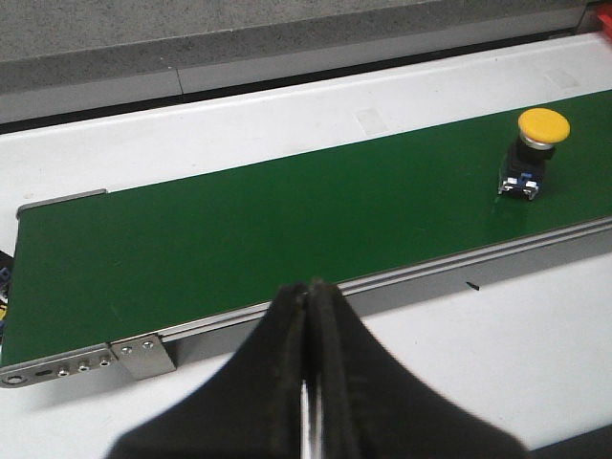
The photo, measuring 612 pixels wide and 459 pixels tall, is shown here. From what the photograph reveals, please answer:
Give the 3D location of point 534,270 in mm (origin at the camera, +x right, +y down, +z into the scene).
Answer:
(220, 60, 458)

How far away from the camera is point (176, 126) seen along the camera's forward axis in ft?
1.942

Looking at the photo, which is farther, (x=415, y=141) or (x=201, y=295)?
(x=415, y=141)

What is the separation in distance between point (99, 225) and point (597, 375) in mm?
440

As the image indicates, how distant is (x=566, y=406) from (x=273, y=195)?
29.8cm

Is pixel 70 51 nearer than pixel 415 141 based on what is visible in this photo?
No

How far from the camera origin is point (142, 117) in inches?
23.71

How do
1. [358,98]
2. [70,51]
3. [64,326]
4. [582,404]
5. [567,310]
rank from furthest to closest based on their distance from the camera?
[358,98] > [70,51] > [567,310] > [582,404] > [64,326]

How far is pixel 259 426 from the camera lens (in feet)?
0.200

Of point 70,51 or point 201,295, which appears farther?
point 70,51

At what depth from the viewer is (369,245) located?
0.393 m

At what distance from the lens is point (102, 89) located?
579 millimetres

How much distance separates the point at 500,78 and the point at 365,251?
0.396 metres

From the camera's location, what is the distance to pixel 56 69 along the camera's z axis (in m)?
0.540

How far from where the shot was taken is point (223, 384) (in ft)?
0.239

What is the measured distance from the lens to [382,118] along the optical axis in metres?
0.599

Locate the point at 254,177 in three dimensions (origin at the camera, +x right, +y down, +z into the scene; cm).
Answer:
(-4.9, -2.9, 44.3)

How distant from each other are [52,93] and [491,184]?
50.5 cm

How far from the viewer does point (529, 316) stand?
428mm

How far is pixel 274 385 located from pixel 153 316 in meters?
0.310

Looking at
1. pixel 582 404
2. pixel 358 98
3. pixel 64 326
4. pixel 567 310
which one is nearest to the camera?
pixel 64 326

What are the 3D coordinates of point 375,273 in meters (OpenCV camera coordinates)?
(0.055, 0.052, 0.377)

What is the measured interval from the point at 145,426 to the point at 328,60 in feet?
2.028
